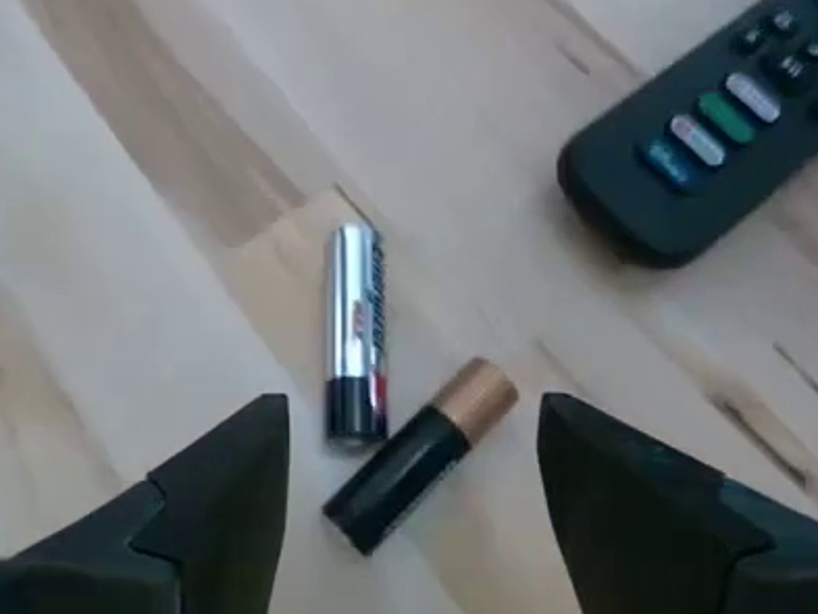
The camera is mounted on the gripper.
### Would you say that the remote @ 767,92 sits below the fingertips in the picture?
no

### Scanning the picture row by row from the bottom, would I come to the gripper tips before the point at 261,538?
no

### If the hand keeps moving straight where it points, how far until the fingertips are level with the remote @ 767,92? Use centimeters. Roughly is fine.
8

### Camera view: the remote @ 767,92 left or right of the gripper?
right

